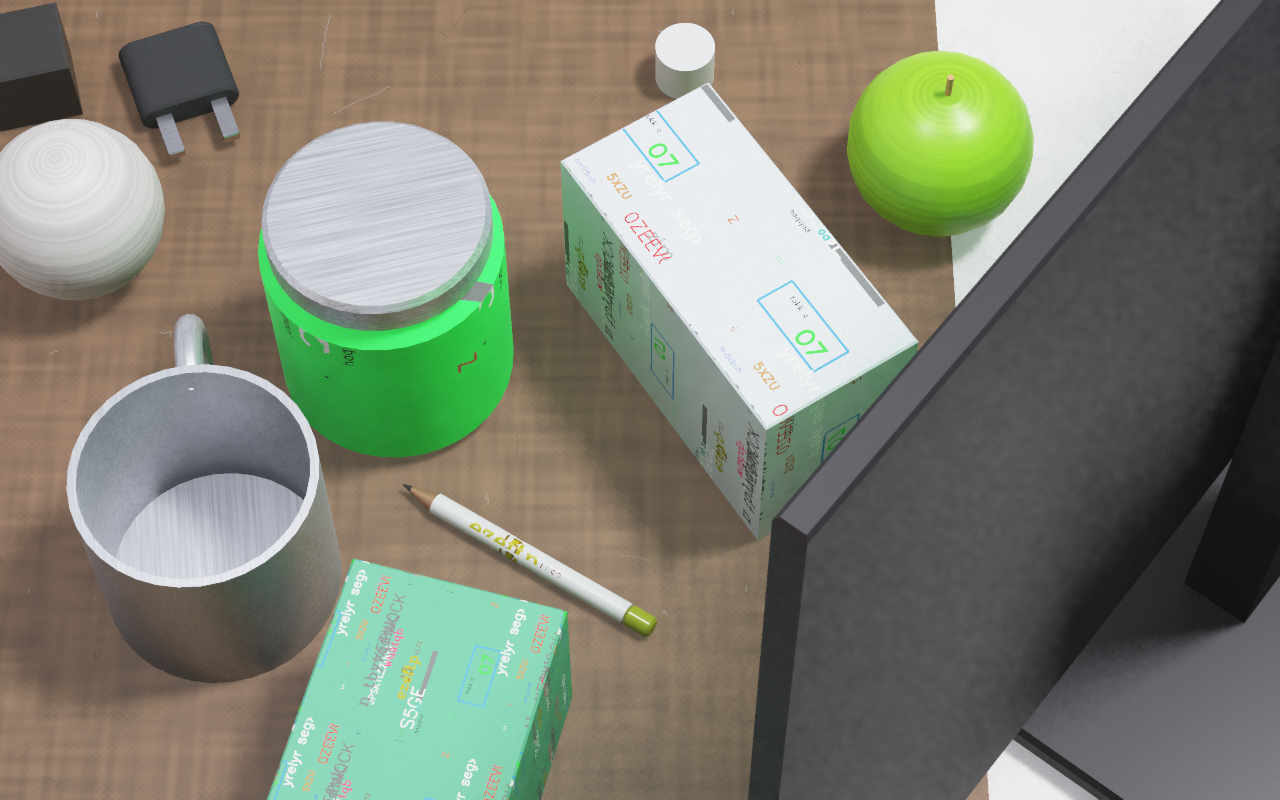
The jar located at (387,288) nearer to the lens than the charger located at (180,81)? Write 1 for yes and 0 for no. 1
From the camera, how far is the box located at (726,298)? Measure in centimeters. Approx. 94.3cm.
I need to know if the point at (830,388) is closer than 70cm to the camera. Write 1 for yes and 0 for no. 0
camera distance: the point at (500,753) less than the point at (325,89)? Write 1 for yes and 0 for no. 1
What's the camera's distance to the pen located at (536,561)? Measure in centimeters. Approx. 97.8cm.
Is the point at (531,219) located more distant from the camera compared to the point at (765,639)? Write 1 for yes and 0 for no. 1
